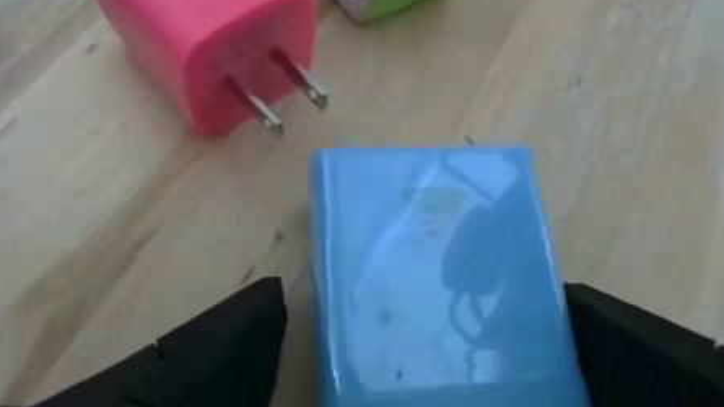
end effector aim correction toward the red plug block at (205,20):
4.0 cm to the left, 5.5 cm up
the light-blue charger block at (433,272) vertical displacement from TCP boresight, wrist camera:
1.5 cm up
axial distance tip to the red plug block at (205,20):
0.8 cm
